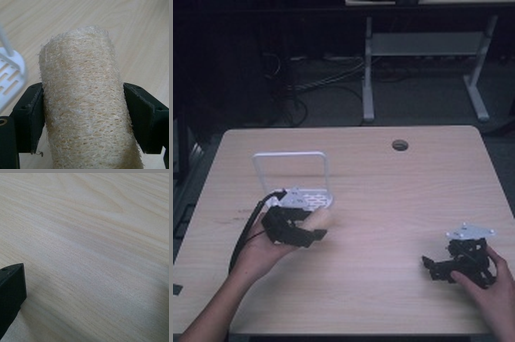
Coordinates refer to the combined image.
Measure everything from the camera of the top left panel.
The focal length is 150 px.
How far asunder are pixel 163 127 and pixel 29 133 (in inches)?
2.35

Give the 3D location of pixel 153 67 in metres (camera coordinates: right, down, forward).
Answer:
(0.089, -0.022, 0.207)

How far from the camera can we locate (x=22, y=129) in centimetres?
6.6

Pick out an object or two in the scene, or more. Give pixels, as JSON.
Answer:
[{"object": "loofah roll", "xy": [84, 102]}]

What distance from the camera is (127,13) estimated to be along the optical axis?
0.251 metres

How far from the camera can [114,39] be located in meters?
0.222

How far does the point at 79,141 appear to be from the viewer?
6.1 cm

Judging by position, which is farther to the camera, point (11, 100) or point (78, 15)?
point (78, 15)

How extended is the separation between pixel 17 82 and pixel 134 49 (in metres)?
0.161

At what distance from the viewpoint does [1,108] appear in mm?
158

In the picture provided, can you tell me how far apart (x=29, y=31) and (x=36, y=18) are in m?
0.027

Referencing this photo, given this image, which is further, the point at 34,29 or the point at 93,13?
the point at 93,13

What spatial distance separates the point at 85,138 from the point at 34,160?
0.109 meters

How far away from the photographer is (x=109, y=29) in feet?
0.756

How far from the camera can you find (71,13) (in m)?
0.239

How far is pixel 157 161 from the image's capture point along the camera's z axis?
15.7cm

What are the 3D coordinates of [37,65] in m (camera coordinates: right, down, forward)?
(-0.060, -0.024, 0.190)

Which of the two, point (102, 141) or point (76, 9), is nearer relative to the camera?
point (102, 141)
